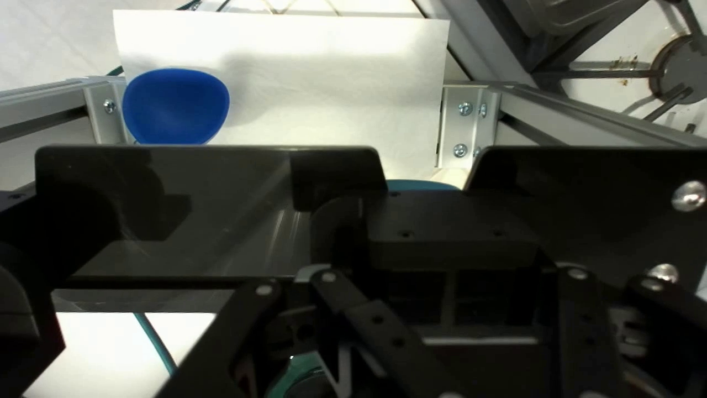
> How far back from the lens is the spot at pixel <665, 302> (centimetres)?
11.1
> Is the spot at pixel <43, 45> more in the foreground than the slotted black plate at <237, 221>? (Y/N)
N
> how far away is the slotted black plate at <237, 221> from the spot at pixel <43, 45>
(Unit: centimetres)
158.0
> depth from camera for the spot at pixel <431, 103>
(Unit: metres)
0.376
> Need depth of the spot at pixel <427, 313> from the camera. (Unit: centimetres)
14.2
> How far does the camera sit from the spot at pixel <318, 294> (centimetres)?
11.3
